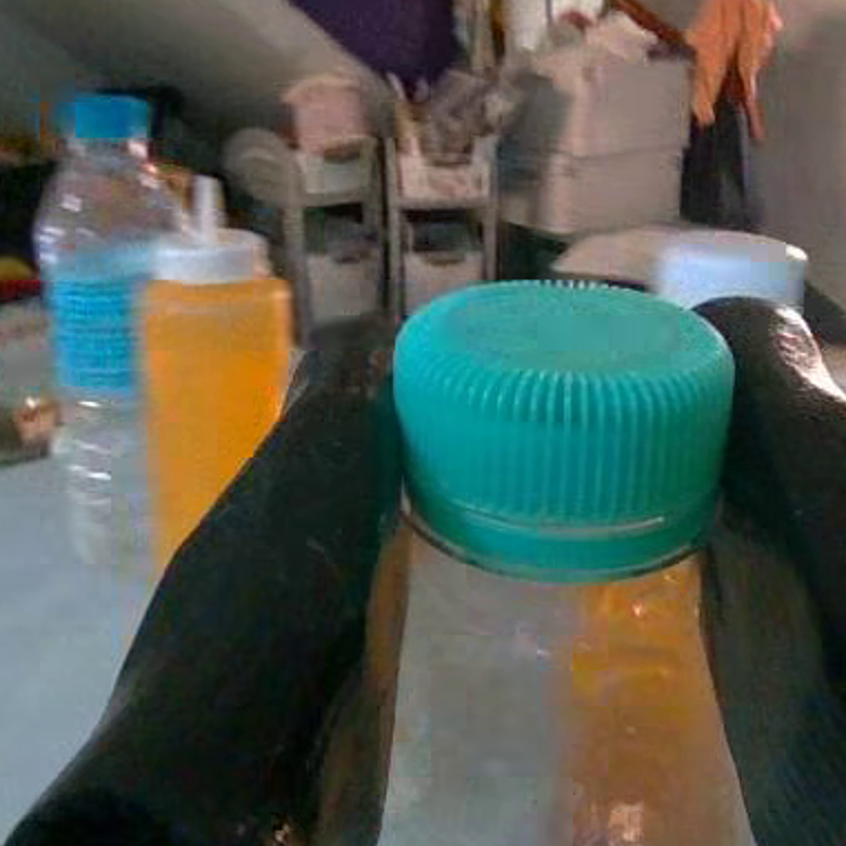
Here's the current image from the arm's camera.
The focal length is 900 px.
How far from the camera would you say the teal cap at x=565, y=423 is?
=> 0.068 meters
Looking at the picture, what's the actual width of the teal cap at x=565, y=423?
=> 0.026 meters
